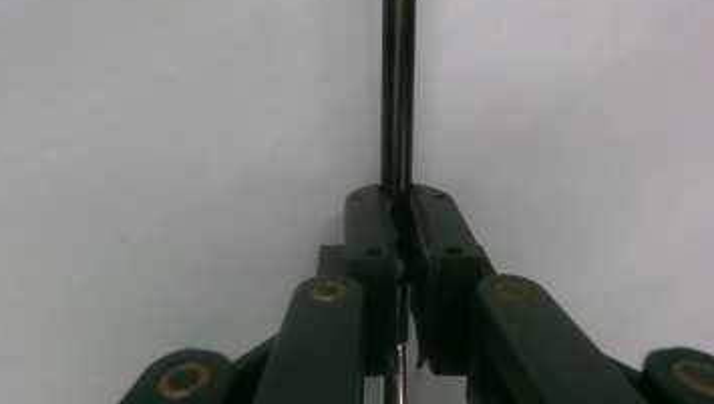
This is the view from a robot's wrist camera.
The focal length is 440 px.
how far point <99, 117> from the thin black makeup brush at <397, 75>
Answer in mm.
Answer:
Somewhere around 73 millimetres.
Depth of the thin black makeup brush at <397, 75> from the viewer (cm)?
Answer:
Depth: 8.7 centimetres.
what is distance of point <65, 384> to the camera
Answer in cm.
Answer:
It's roughly 10.9 centimetres from the lens.
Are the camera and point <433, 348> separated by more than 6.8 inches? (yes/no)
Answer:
No.
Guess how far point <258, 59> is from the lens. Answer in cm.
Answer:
Depth: 10.9 centimetres.
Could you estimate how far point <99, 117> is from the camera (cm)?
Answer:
Maybe 10.5 centimetres.
